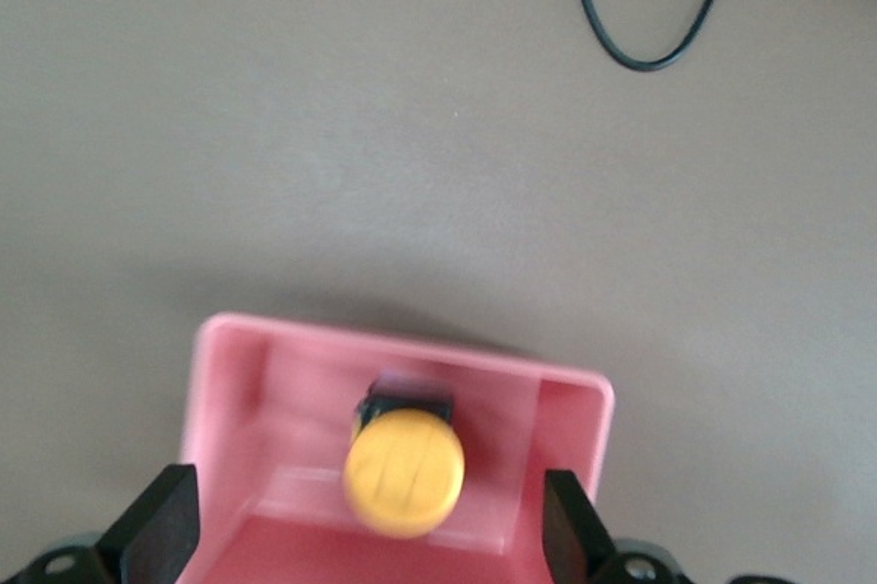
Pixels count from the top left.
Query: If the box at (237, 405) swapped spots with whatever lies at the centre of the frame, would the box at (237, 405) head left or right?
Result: right
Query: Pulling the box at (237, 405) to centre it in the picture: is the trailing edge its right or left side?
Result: left
